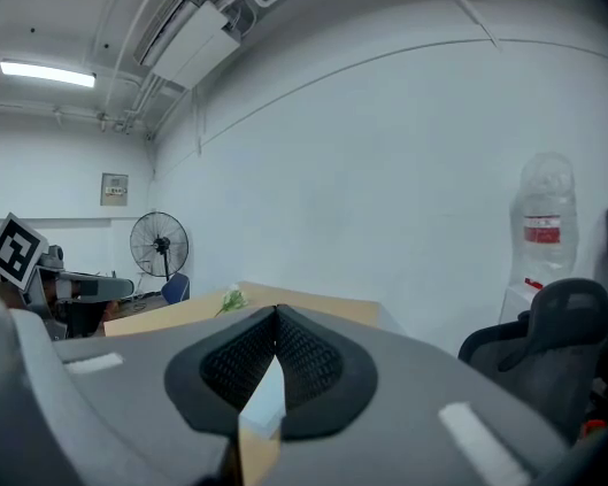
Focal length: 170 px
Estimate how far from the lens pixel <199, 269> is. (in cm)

182

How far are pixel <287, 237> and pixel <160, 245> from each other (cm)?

181

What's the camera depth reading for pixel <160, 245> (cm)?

179

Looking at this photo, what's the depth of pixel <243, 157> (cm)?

132

